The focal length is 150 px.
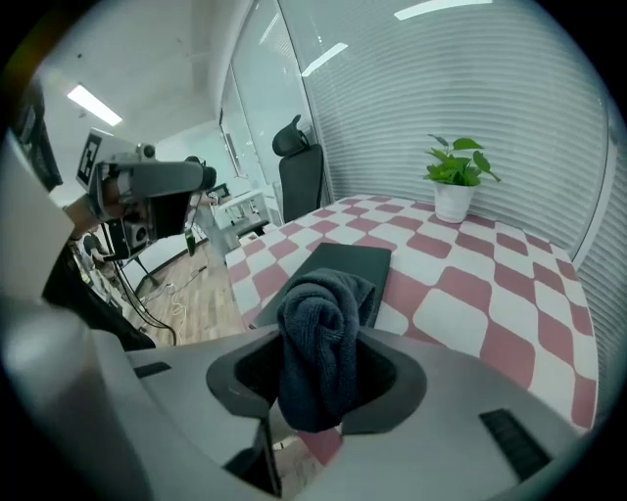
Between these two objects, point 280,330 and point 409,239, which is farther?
point 409,239

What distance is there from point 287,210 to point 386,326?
0.979 metres

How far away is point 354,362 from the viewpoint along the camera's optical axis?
0.075 m

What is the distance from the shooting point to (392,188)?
1.761 feet

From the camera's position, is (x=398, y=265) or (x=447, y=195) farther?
(x=447, y=195)

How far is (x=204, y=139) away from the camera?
7.445 ft

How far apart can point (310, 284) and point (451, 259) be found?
10.42 inches

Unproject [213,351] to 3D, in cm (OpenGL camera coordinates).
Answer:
(-4.9, -4.9, -5.4)

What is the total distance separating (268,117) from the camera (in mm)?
937

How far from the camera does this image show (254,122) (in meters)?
1.160

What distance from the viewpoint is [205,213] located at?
1.517m

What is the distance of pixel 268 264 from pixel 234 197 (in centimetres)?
206.2

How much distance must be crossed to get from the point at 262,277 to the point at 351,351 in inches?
9.97

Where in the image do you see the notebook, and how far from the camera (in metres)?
(347, 267), 0.243 metres

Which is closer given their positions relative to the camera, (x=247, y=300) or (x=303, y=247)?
(x=247, y=300)

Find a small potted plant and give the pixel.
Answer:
(455, 186)

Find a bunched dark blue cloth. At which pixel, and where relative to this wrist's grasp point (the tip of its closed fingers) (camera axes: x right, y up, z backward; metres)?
(322, 333), offset (0.012, 0.005, 0.027)

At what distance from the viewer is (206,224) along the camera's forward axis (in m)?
1.565

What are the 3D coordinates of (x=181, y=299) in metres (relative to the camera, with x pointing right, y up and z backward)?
(-1.751, -0.654, -1.504)

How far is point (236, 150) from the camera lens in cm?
203.8
